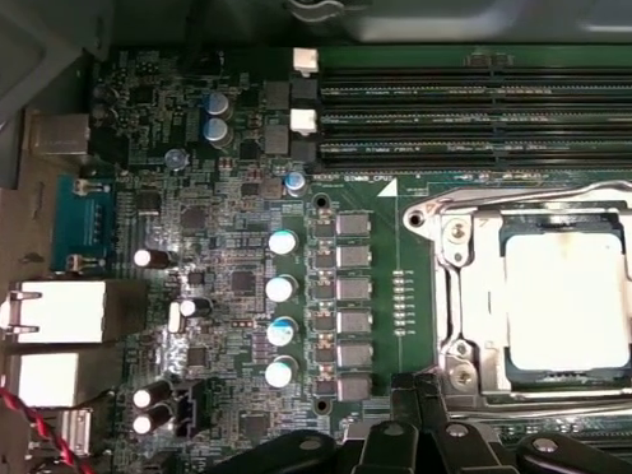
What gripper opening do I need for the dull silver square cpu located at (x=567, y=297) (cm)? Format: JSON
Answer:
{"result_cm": 4}
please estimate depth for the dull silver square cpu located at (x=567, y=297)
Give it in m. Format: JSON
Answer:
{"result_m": 0.16}
